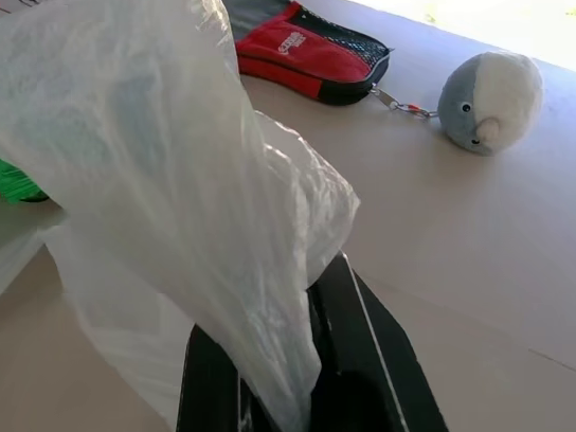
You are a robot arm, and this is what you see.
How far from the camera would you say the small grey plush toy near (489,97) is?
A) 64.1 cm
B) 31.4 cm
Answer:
B
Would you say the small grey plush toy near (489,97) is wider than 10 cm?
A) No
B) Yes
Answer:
A
